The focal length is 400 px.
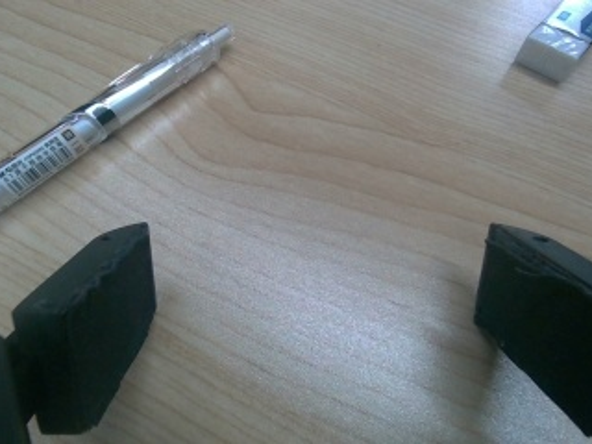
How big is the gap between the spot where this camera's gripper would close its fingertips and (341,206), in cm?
1.4

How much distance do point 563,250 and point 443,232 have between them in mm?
39

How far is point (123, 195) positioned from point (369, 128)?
3.10 inches

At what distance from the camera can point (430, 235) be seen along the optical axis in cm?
11.3

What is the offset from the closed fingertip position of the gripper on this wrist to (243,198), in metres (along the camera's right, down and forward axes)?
(-0.020, -0.013, 0.004)

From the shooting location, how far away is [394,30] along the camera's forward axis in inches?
6.05

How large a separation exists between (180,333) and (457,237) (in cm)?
7.8

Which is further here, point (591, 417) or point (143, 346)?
point (143, 346)

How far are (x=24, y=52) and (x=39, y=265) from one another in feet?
0.293

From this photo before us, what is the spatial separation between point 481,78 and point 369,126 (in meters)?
0.047

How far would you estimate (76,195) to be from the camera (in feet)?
0.379

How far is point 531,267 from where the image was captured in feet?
0.242

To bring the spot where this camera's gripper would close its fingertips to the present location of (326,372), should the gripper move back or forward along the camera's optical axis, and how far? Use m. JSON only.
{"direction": "back", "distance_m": 0.017}

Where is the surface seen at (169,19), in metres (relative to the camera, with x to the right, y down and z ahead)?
(-0.050, -0.079, 0.154)

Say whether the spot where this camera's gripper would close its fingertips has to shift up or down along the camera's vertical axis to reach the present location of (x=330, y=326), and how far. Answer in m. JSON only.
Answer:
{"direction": "down", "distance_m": 0.020}

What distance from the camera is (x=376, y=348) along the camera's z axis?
0.098m

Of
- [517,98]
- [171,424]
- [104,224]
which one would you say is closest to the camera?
[171,424]

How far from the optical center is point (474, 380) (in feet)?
0.314

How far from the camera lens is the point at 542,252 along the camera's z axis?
7.4 cm

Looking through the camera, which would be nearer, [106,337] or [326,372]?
[106,337]

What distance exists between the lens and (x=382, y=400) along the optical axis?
9.3 cm

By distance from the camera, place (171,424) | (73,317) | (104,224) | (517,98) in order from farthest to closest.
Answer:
(517,98) → (104,224) → (171,424) → (73,317)

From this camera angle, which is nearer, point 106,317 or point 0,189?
point 106,317

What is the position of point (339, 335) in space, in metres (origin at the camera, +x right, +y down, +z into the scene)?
(0.011, 0.028, 0.099)

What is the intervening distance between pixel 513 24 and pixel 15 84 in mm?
185

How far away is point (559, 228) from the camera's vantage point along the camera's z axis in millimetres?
115

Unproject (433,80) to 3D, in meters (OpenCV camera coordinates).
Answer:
(0.048, -0.049, 0.141)
